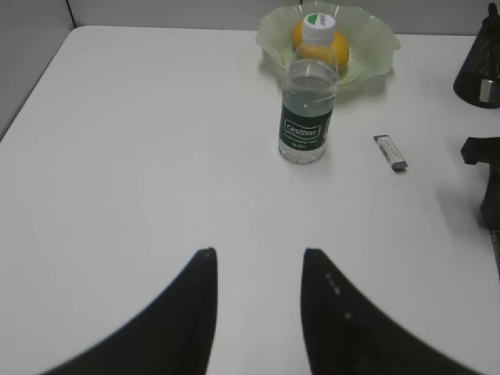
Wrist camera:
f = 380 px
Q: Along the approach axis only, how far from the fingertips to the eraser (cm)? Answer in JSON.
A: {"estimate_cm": 36.0}
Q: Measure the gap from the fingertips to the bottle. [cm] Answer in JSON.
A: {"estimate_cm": 31.3}
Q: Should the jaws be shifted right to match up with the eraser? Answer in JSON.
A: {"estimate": true}
